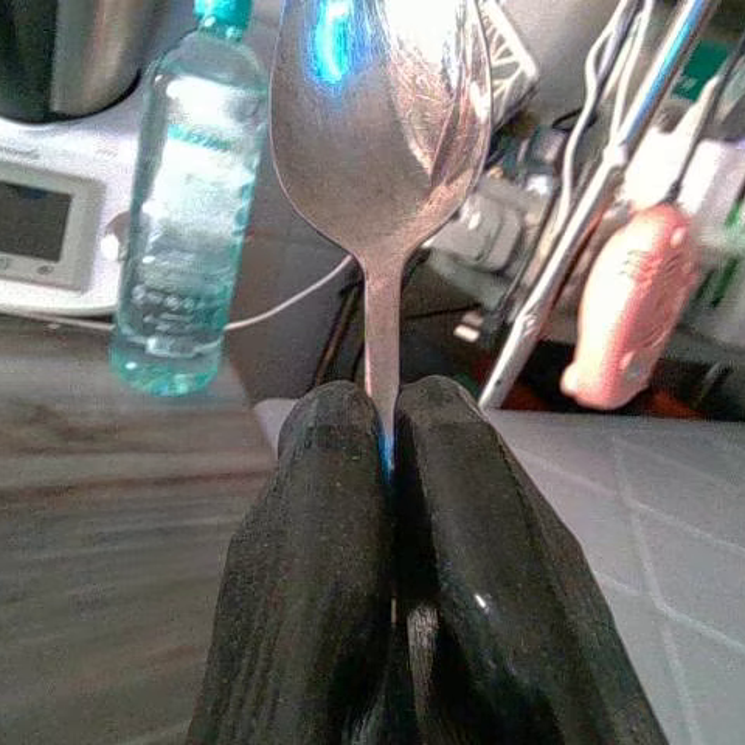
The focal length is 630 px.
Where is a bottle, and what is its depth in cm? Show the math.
Pixel: (204, 124)
Edge pixels: (134, 187), (251, 204)
Apparent size = √((251 − 134)² + (204 − 187)²) = 118 px
True size ≈ 6.2 cm
Depth = focal length × true size / apparent size = 630 × 6.2 / 118 = 33.1 cm
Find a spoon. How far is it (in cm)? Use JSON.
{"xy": [381, 81], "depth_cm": 11.2}
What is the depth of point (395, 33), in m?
0.111
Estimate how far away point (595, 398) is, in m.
0.440
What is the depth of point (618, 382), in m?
0.426
